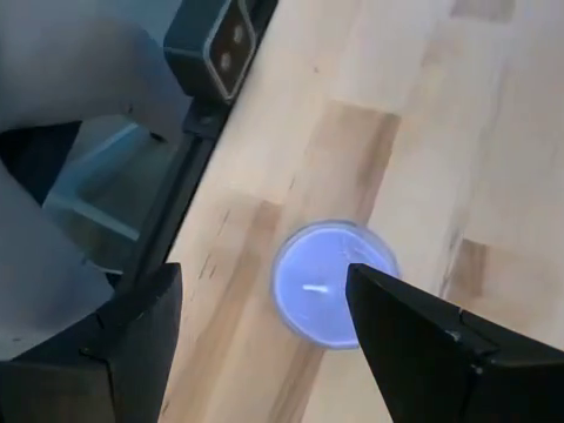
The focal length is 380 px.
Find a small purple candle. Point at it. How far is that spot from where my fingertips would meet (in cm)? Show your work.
Where the fingertips would meet: pixel (272, 276), depth ≈ 10.9 cm
Small purple candle: pixel (331, 286), depth ≈ 15.9 cm
Forward = object depth − fingertip depth = 15.9 − 10.9 = 5.0 cm
Right of the fingertips ≈ 3.0 cm
Down from the fingertips ≈ 1.2 cm
Straight-line distance = √(forward² + right² + down²) = √(5.0² + 3.0² + 1.2²) = 6.0 cm
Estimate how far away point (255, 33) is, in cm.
24.1
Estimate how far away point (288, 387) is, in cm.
18.4
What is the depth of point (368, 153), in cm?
20.7
